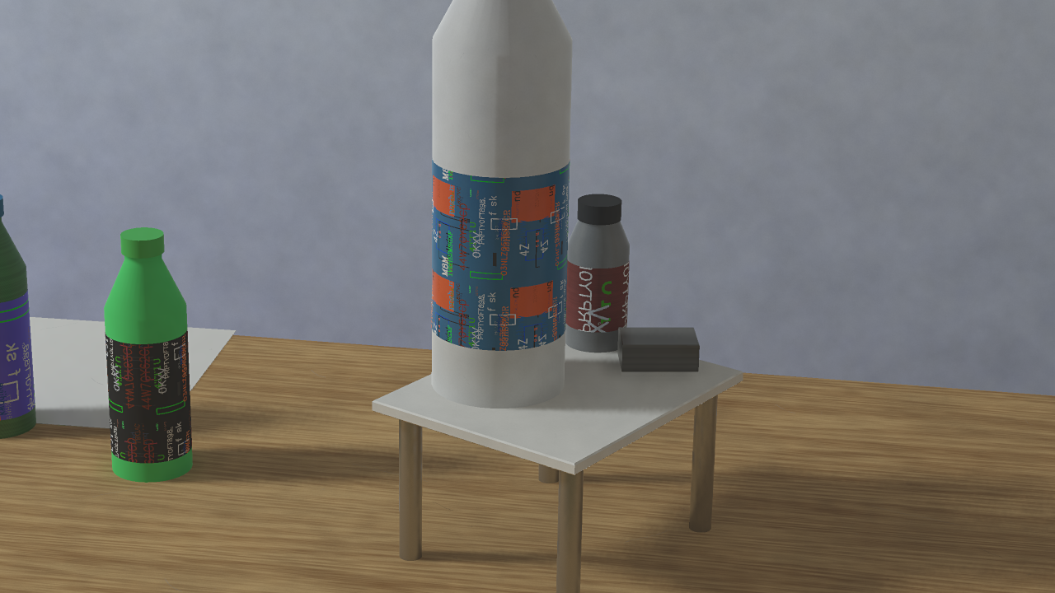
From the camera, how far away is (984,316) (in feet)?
6.792

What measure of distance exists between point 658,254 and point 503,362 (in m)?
0.732

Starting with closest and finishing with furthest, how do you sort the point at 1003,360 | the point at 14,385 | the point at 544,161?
the point at 544,161 < the point at 14,385 < the point at 1003,360

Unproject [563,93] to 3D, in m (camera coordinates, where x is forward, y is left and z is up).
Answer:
(1.352, -0.022, 0.126)

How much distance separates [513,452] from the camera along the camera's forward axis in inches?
53.03

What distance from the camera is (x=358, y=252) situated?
2151 millimetres

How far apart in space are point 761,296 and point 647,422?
73.8 cm

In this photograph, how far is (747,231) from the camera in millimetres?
2080

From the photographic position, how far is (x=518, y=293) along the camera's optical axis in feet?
4.510

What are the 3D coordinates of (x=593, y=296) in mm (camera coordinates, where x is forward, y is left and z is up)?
(1482, -45, 0)

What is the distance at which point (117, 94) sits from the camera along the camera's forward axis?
7.006 ft

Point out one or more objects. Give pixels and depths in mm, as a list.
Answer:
- block (658,349): 1458 mm

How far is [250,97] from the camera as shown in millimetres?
2114

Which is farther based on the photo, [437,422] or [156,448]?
[156,448]

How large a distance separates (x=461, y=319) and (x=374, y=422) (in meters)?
0.301

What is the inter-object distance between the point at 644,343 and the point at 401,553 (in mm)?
215

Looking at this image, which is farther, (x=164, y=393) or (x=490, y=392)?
(x=164, y=393)

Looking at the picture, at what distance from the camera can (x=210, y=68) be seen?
211.1 cm
